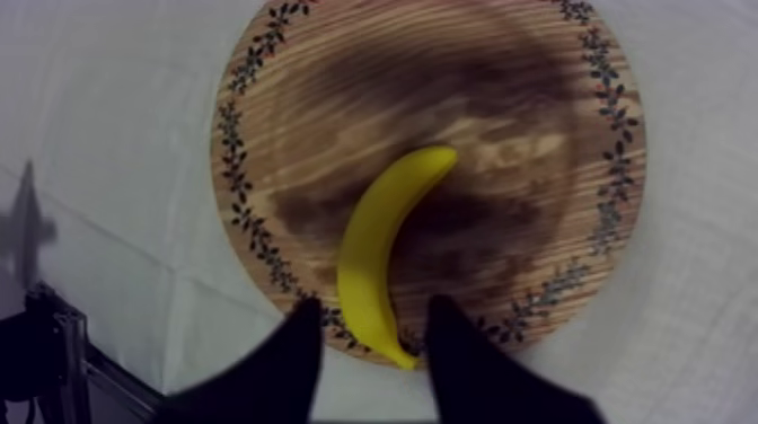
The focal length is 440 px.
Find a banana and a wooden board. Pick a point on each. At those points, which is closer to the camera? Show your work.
Banana: at (414, 174), depth ~ 26.2 cm
Wooden board: at (364, 80), depth ~ 28.9 cm
Compare the depths: 26.2 < 28.9
Answer: banana
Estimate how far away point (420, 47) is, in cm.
27.9
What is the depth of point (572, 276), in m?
0.267
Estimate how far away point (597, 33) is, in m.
0.247
